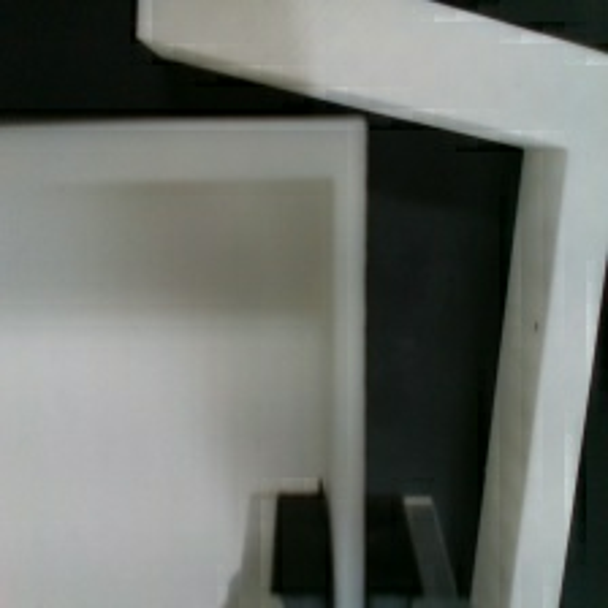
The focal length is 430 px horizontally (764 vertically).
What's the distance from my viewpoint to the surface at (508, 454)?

17.8 centimetres

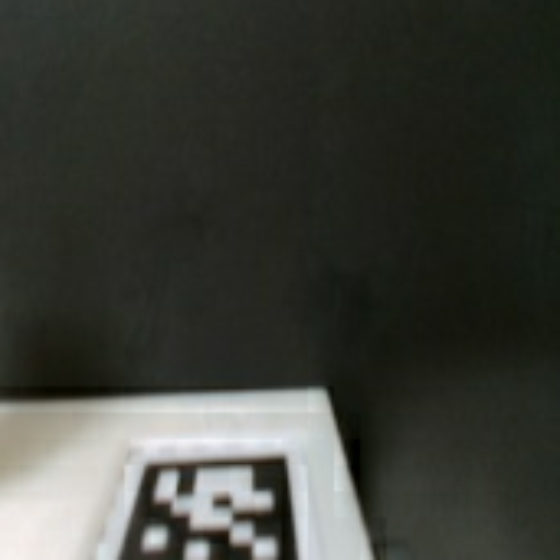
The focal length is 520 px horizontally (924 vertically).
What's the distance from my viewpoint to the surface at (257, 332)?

9.0 centimetres

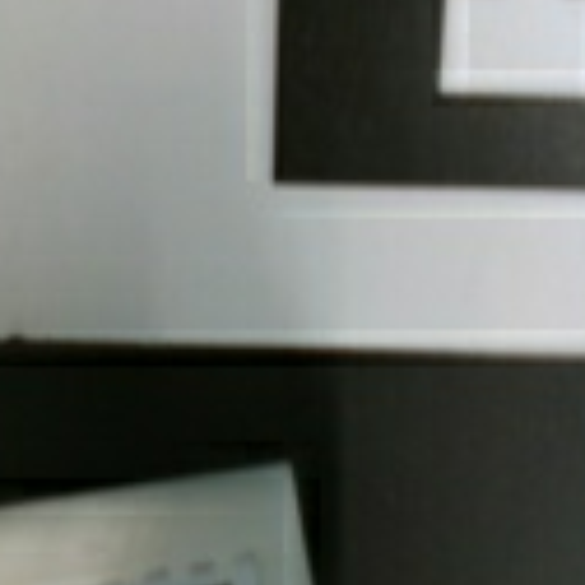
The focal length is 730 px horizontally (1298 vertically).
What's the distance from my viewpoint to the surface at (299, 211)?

8.5 centimetres

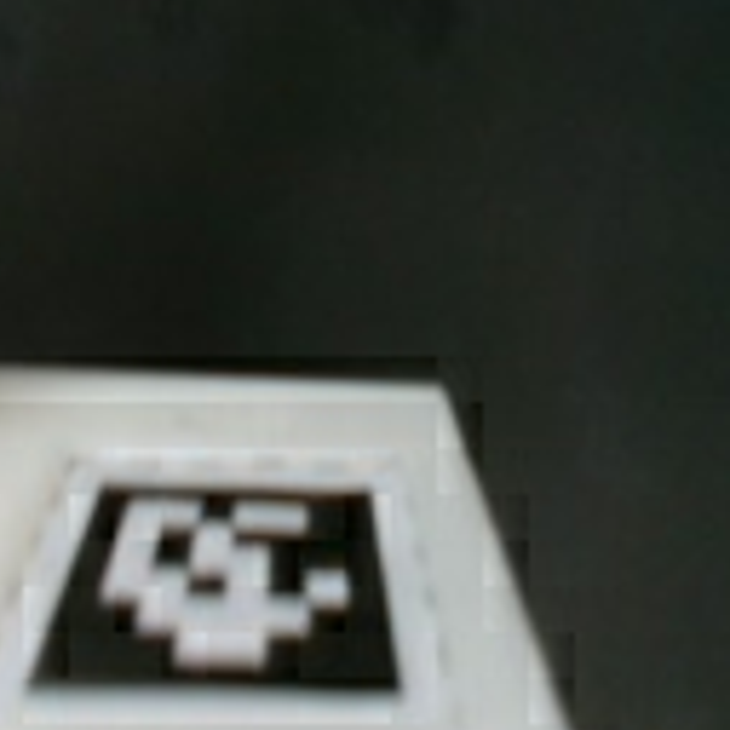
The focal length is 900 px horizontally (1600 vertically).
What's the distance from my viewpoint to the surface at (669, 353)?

13.9 centimetres

